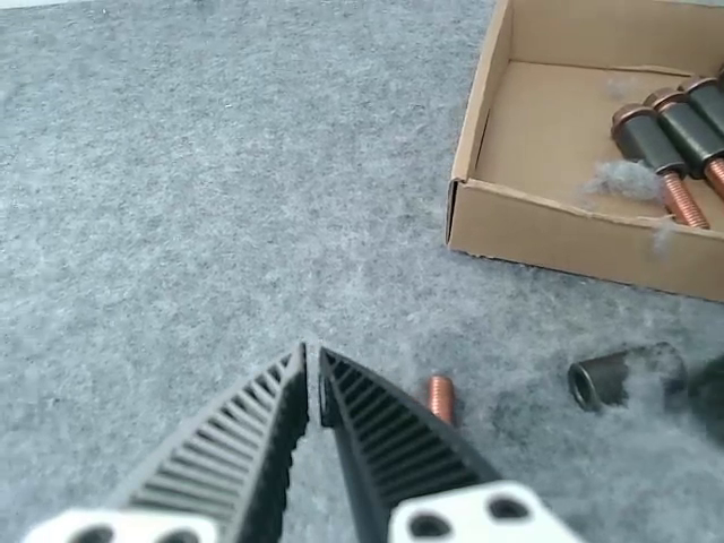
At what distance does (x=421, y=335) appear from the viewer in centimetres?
19.8

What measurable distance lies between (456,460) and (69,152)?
292 millimetres

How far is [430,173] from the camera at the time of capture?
248 millimetres

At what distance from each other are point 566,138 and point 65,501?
258mm

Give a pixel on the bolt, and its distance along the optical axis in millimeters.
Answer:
(440,398), 178 millimeters

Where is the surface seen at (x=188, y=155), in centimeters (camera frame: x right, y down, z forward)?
(-9.5, -6.4, 27.7)

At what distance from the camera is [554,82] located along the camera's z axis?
272 millimetres

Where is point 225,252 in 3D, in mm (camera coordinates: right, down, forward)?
(-63, -9, 234)

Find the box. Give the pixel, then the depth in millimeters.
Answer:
[543, 232], 187 millimeters

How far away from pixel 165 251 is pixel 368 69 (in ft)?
0.523

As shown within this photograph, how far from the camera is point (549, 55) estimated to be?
0.282m

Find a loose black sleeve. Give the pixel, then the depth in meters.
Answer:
(617, 375), 0.168 meters

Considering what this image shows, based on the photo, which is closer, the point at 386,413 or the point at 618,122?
the point at 386,413

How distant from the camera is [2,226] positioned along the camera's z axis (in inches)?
10.30

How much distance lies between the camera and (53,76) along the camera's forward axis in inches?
13.33

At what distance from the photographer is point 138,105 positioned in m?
0.308

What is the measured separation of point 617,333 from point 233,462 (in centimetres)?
15.6

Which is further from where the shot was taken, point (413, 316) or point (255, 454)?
point (413, 316)

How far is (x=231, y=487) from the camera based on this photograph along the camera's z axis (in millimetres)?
81
